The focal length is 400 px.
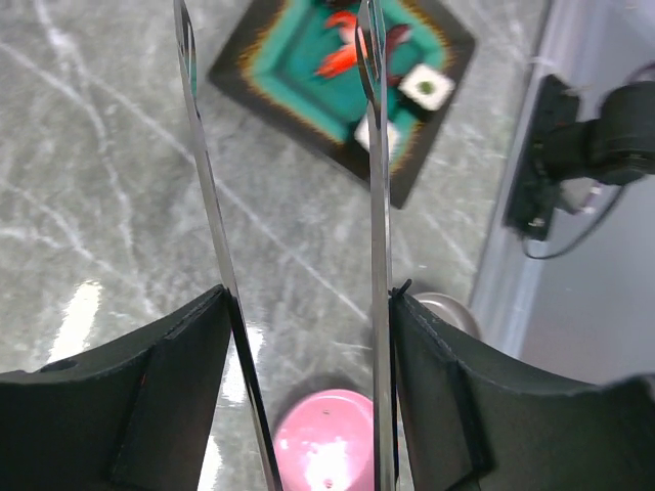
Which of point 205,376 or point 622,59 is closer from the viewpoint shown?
point 205,376

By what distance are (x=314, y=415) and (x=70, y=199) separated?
0.268m

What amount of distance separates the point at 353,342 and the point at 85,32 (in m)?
0.337

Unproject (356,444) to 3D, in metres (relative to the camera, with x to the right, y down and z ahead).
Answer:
(0.029, 0.186, 0.377)

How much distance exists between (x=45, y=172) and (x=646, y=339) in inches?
30.02

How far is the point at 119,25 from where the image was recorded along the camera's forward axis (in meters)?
0.301

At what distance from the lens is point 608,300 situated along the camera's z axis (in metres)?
0.549

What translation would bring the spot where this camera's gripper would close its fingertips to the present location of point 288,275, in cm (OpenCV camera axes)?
(-2.8, 0.7, 21.0)

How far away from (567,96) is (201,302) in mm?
544

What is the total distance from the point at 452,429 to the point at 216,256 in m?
0.283

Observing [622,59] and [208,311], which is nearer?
[208,311]

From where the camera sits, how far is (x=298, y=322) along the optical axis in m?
0.364

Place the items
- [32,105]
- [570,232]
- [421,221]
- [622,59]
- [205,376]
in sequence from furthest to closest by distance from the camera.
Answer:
[622,59] > [570,232] > [421,221] > [32,105] > [205,376]

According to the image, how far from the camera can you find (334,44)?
362 mm

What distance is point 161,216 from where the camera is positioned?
315 mm

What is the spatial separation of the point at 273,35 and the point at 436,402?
0.334 m

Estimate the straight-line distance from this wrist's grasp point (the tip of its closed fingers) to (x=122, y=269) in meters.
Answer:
0.216

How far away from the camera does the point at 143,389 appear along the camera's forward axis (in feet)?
0.261

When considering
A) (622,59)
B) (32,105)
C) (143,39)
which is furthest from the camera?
(622,59)

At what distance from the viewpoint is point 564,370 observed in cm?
51.3

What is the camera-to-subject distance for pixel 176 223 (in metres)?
0.320

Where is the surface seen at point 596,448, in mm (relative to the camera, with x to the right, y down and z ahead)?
(27, 20, 40)

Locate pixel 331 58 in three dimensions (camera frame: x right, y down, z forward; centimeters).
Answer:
(0.4, -16.6, 34.9)

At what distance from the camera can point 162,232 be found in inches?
12.43

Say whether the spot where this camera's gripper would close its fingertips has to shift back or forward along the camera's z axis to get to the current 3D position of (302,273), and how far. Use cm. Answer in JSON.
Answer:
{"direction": "forward", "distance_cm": 21.6}

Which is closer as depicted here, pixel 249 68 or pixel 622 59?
pixel 249 68

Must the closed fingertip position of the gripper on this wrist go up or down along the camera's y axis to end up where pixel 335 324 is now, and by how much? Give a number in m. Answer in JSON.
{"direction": "down", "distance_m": 0.055}
